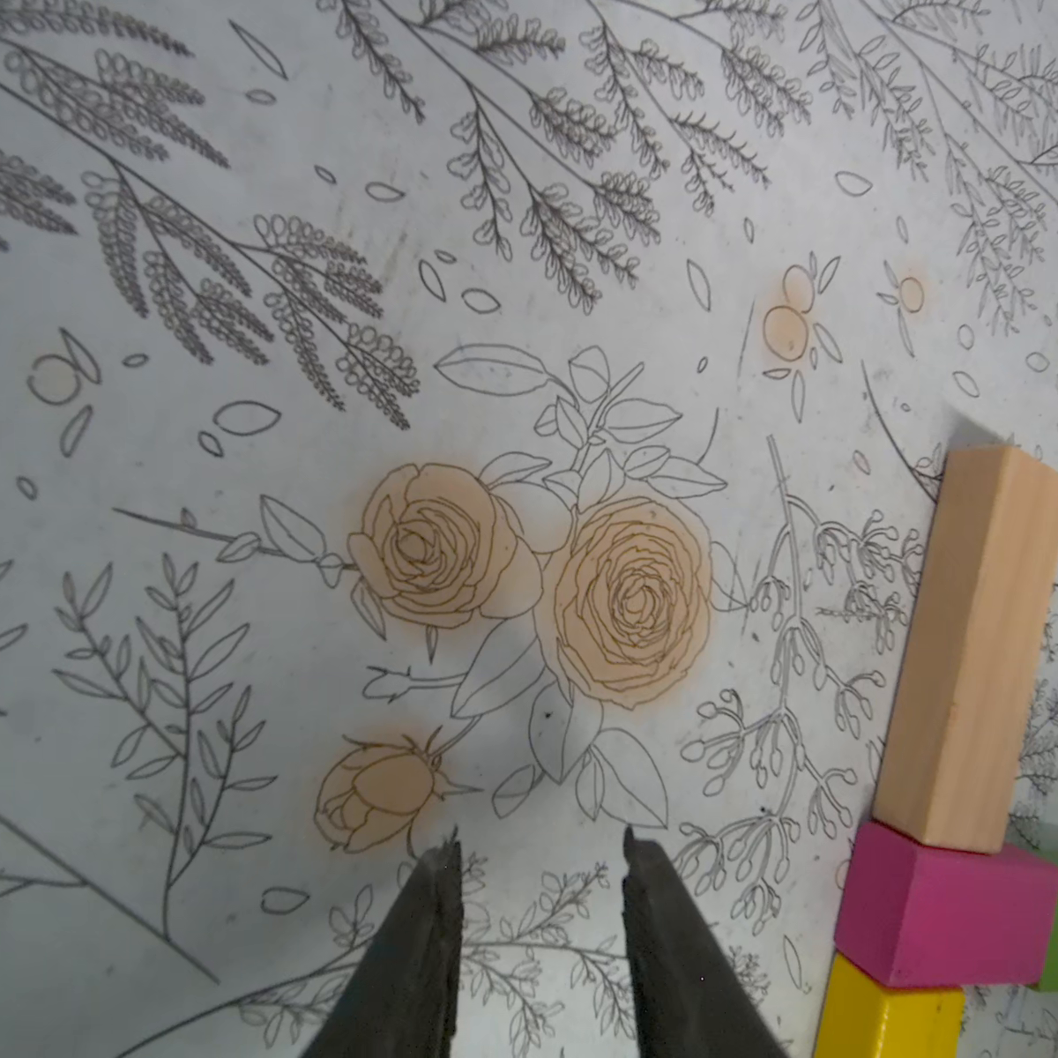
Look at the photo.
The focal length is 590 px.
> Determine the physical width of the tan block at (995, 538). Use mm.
approx. 31 mm
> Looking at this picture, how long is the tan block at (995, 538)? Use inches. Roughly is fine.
approx. 3 in
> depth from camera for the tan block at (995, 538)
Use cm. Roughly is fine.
approx. 14 cm
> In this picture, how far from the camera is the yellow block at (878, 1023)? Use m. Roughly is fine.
approx. 0.13 m
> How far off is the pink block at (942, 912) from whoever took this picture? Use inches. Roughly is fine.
approx. 5 in
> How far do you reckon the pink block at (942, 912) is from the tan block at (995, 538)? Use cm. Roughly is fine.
approx. 8 cm
